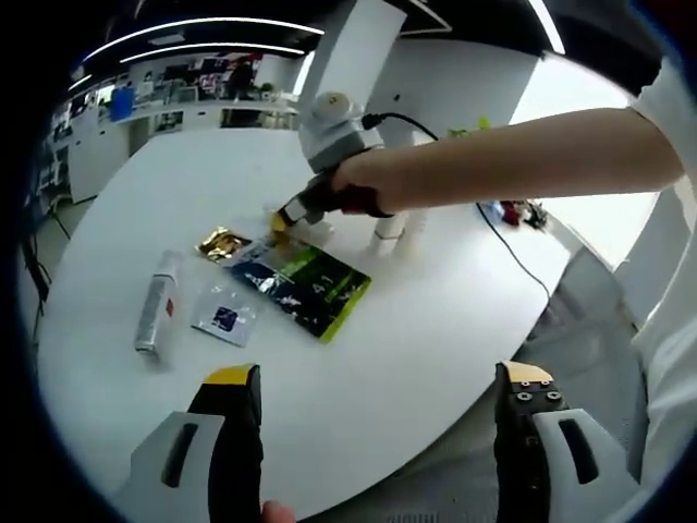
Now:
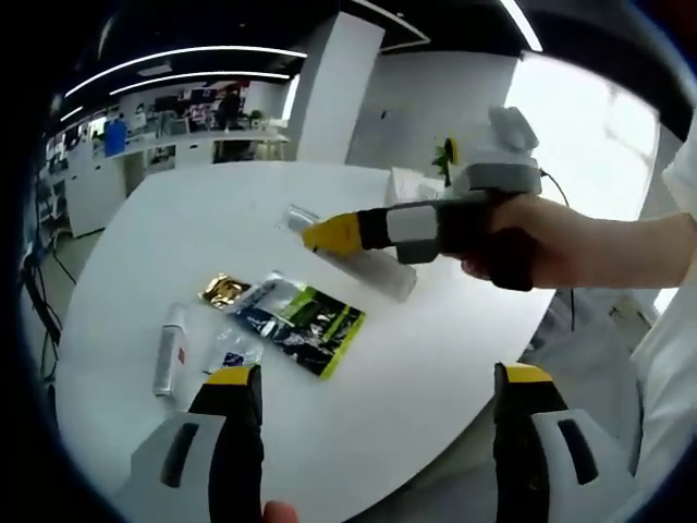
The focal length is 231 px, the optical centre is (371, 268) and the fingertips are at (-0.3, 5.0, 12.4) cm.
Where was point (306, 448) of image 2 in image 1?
[302, 419]
